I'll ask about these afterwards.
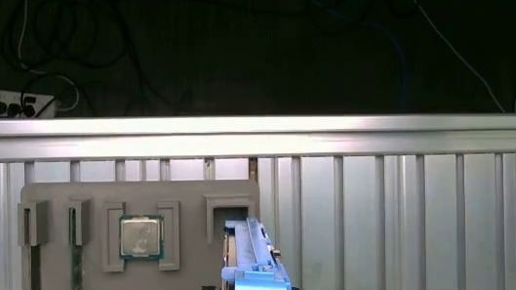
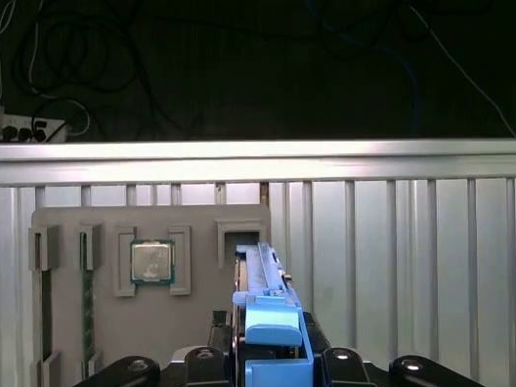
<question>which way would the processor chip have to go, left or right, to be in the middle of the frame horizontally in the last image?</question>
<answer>right</answer>
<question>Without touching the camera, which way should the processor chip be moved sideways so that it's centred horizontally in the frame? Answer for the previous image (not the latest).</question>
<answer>right</answer>
